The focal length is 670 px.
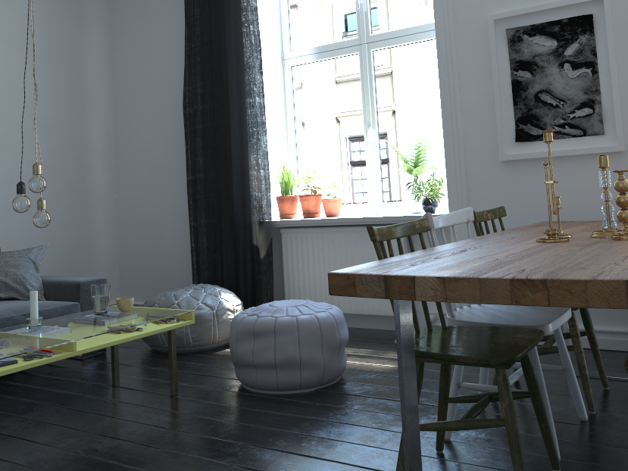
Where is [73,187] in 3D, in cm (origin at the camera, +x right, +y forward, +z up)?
(-200, 554, 40)

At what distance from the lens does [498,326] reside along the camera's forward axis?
2.38 metres

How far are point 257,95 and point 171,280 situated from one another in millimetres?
1777

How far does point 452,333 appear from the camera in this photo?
2.31 metres

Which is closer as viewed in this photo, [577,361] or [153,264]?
[577,361]

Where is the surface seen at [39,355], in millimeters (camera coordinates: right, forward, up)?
(-1091, 2746, -471)

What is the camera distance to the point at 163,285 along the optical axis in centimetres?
566

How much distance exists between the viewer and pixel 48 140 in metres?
5.33

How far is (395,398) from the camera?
3131 mm

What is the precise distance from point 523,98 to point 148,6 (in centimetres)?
336

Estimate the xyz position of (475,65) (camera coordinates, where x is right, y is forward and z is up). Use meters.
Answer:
(1.00, 4.03, 1.05)

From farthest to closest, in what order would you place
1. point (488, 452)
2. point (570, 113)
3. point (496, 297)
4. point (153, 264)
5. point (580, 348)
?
point (153, 264), point (570, 113), point (580, 348), point (488, 452), point (496, 297)

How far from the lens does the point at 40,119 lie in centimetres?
527

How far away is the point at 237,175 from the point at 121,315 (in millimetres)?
5199

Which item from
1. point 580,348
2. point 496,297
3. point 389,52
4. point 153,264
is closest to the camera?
point 496,297

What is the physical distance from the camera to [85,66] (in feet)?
18.4

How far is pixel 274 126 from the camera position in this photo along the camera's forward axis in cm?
530

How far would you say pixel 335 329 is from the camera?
11.1 ft

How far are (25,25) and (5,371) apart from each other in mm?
3551

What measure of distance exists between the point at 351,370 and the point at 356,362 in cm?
17

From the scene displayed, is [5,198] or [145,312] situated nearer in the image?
[5,198]

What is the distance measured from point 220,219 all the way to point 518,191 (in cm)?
223

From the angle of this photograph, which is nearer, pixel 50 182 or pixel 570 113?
pixel 570 113
